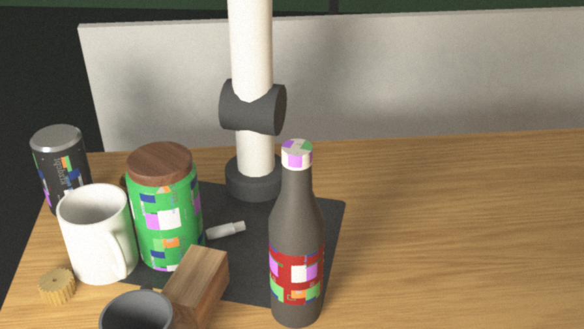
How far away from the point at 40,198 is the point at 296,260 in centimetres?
172.6

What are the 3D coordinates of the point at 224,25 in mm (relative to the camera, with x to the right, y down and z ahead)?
(-133, -272, 1155)

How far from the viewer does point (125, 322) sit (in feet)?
1.991

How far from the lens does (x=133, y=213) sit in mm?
710

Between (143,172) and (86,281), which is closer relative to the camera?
(143,172)

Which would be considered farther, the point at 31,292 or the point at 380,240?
the point at 380,240

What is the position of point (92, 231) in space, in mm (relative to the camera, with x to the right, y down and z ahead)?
(-231, 77, 681)

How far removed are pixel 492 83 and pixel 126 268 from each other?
3.027 ft

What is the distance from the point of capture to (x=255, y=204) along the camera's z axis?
0.859 metres

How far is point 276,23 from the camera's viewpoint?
1.162 m

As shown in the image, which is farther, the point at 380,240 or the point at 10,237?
the point at 10,237

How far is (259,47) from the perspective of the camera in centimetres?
74.3

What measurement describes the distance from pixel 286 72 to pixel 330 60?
0.094 m

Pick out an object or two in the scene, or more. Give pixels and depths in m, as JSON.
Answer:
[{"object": "jar", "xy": [164, 202], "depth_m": 0.679}, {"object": "bottle", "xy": [296, 241], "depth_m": 0.598}, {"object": "gear", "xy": [57, 286], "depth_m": 0.698}, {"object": "can", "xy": [60, 161], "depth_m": 0.773}]

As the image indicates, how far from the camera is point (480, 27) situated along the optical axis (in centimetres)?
120.6

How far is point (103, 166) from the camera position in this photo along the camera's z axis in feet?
3.078

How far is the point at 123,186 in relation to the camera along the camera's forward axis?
87.7 centimetres

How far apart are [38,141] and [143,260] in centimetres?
21.1
